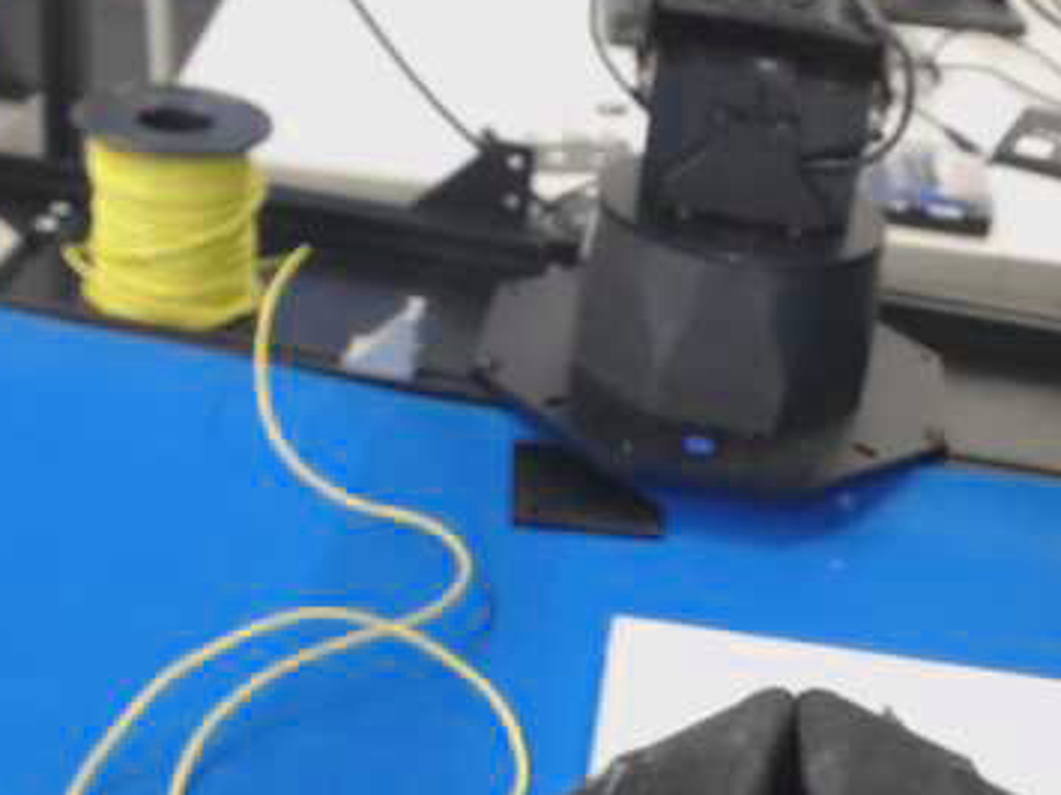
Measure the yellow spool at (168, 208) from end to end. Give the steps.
Real size: about 10.2 cm
Opposite edges: (160, 326), (177, 87)
Size in the image = sqrt((177 - 160)^2 + (326 - 87)^2) = 240 px
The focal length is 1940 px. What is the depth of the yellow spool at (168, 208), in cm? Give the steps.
Distance = focal length * real size / size in the image = 1940 * 10.2 / 240 = 82.5 cm
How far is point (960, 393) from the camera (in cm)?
90.1
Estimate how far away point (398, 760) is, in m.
0.59
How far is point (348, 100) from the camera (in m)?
1.12
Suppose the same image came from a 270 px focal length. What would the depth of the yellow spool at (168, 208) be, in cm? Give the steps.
Distance = focal length * real size / size in the image = 270 * 10.2 / 240 = 11.5 cm
